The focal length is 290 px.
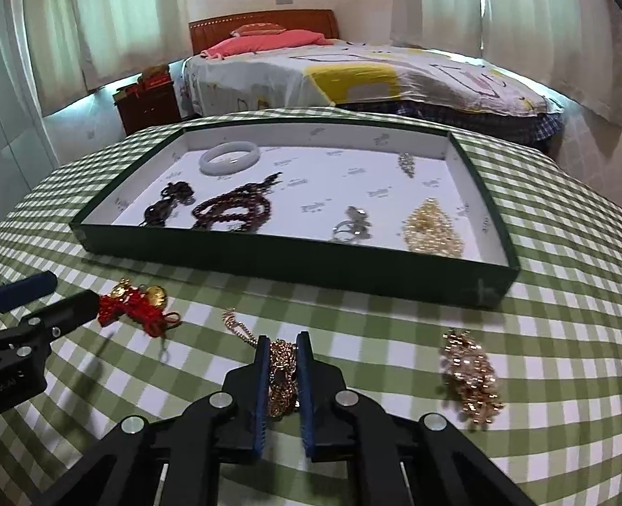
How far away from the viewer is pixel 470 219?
0.672 ft

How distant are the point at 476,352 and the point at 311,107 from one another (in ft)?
1.577

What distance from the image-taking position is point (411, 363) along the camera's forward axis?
0.128 m

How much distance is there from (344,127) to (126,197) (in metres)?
0.244

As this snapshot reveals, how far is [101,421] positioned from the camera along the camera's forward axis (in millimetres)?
100

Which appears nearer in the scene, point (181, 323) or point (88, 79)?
point (181, 323)

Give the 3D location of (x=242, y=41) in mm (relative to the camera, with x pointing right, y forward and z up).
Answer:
(-441, 1613, 1540)

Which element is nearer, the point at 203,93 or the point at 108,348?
the point at 108,348

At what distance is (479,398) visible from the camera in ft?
0.339

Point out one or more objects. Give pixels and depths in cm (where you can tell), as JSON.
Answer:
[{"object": "tray", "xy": [291, 269], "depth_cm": 16.0}, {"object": "gold cluster ornament", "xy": [471, 379], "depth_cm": 10.4}, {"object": "gold chain necklace", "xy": [281, 373]}, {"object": "bed", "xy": [360, 78], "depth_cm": 50.4}]

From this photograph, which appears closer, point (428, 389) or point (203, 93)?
point (428, 389)

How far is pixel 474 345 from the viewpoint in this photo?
4.83 inches

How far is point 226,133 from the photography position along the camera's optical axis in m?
0.321

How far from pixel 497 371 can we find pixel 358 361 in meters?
0.078

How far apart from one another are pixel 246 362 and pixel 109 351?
8.8 centimetres

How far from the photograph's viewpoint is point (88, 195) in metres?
0.295

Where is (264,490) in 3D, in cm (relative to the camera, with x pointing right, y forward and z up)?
(-1.6, 8.6, -9.6)

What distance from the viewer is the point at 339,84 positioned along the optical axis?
495 millimetres
